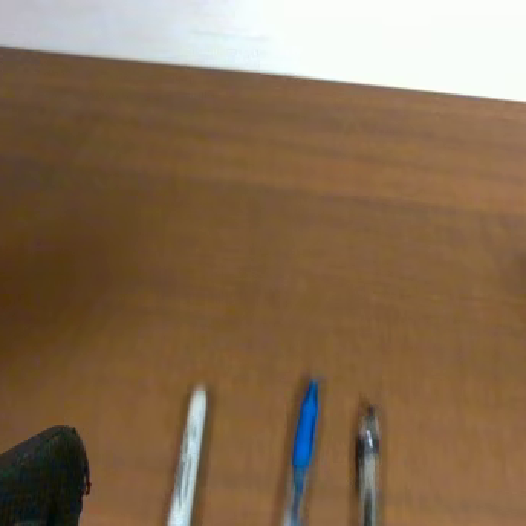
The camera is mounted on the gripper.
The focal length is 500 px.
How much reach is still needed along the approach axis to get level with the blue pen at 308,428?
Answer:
about 16.6 centimetres
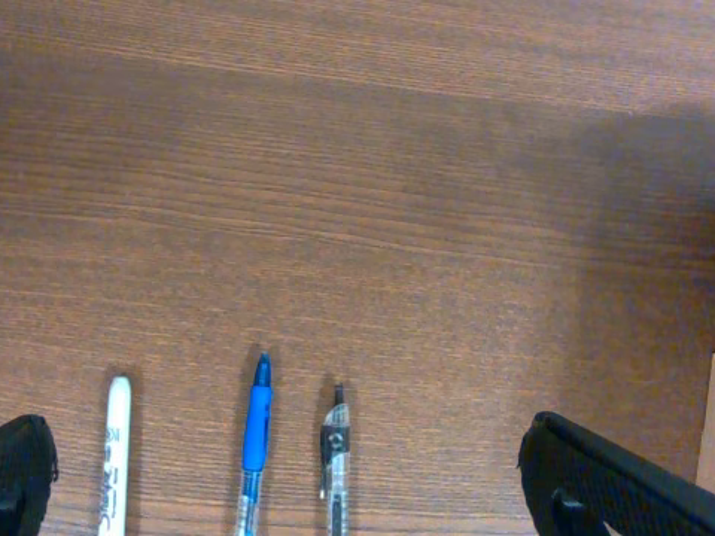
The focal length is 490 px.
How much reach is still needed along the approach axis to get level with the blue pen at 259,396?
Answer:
about 12.0 centimetres
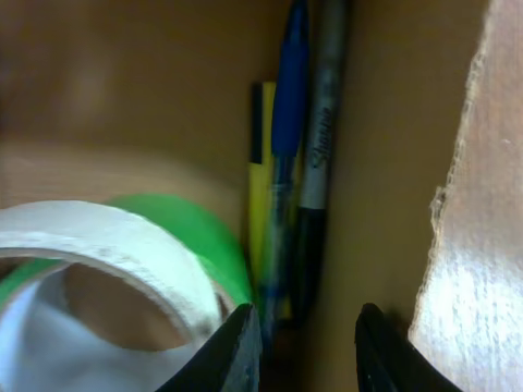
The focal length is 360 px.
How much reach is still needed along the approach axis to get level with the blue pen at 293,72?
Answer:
about 7.2 centimetres
